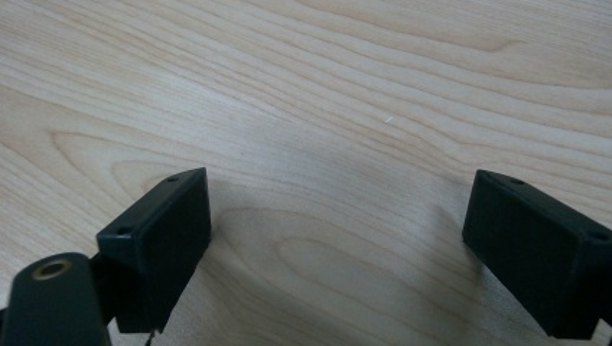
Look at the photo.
What's the camera depth reading for pixel (x=78, y=104)? Roughly 12.7 cm.
pixel (x=215, y=245) vs pixel (x=251, y=107), which is further away Pixel (x=251, y=107), I'd say.
23 cm — is pixel (x=195, y=124) closer than that to the camera? (yes/no) Yes.
